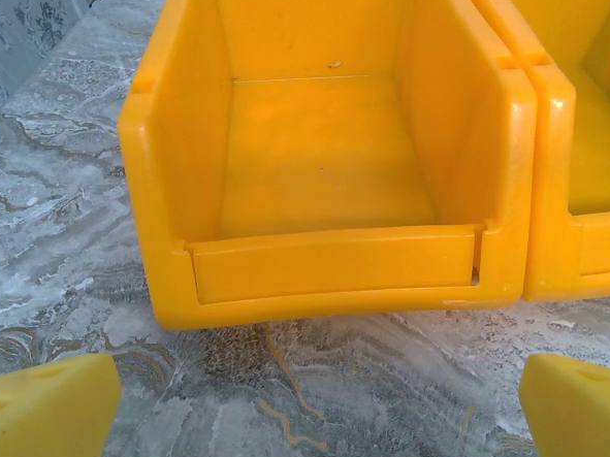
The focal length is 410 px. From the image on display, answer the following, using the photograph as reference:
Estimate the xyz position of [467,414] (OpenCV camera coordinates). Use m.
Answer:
(0.056, 0.064, 0.138)

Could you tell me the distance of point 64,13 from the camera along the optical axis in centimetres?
38.9

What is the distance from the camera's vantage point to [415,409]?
14.0 cm

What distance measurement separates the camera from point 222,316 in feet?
0.432

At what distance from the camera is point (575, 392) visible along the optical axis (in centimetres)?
7.4

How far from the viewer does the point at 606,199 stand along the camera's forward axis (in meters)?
0.186

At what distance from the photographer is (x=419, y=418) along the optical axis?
0.138 meters

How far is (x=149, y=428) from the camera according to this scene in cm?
13.9

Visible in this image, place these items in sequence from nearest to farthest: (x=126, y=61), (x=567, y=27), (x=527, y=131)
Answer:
1. (x=527, y=131)
2. (x=567, y=27)
3. (x=126, y=61)

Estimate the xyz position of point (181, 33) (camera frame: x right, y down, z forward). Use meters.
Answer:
(-0.045, -0.071, 0.146)

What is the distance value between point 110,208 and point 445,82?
16.3 centimetres

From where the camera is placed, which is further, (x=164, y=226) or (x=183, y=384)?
(x=183, y=384)

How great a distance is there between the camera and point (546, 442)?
0.273 ft

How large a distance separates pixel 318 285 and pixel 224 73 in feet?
0.472

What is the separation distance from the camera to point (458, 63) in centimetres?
14.6

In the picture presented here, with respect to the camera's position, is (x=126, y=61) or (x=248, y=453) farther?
(x=126, y=61)

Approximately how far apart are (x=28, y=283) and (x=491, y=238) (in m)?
0.186

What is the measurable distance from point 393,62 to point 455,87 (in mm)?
101

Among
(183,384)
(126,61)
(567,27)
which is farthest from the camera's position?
(126,61)

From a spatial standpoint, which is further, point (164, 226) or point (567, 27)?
point (567, 27)

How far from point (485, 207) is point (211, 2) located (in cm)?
16.1

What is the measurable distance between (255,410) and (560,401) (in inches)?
3.83

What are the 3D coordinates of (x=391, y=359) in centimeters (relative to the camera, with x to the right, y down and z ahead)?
(3.2, 4.9, 15.0)
